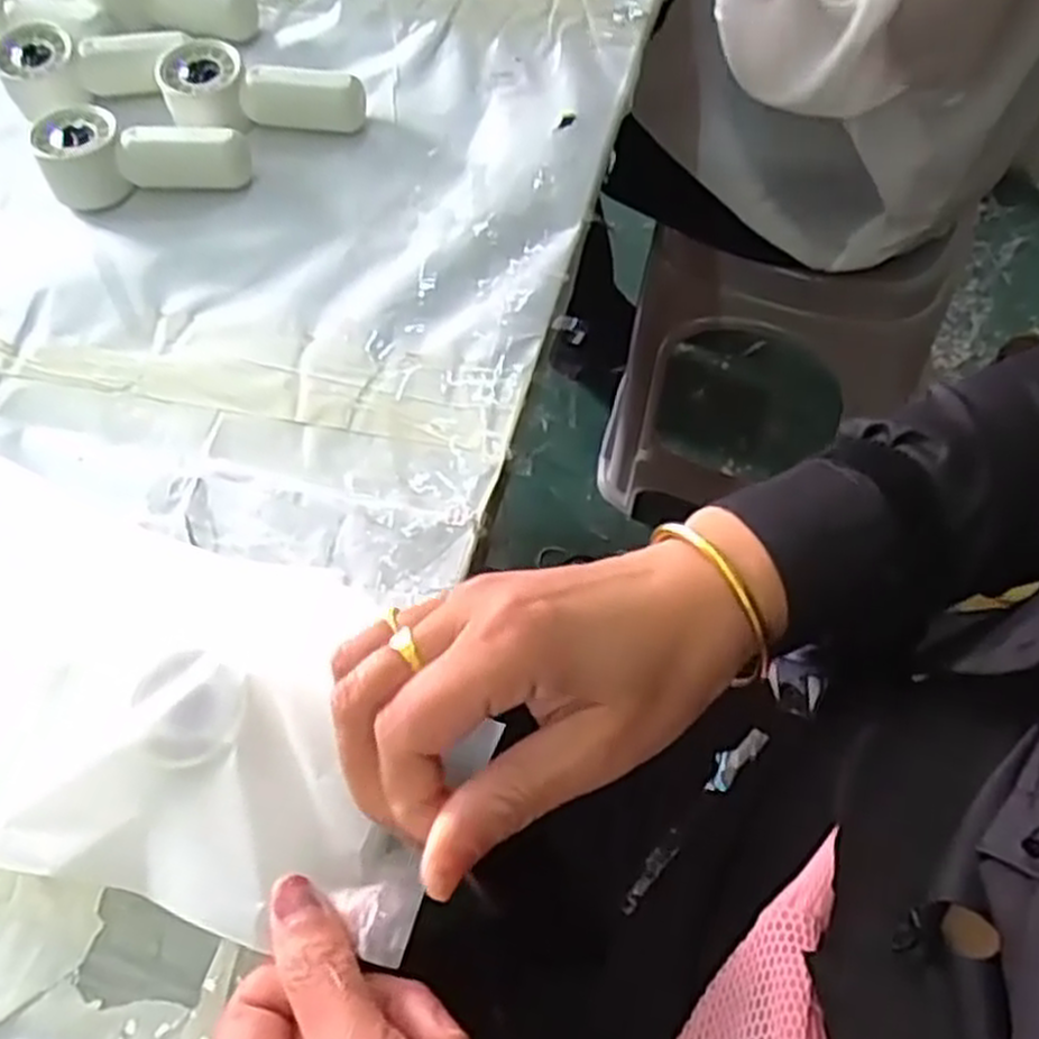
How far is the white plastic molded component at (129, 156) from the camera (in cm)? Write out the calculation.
Edges: (38, 165), (243, 134)
Real span ≈ 11.2 cm
Span in pixels = √((243 − 38)² + (165 − 134)²) = 207 px
Focal length ≈ 890 px
Distance = focal length × real span / span in pixels = 890 × 11.2 / 207 = 48.2 cm
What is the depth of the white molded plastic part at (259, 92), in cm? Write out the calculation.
Edges: (154, 78), (365, 94)
Real span ≈ 11.5 cm
Span in pixels = √((365 − 154)² + (94 − 78)²) = 212 px
Distance = focal length × real span / span in pixels = 890 × 11.5 / 212 = 48.3 cm
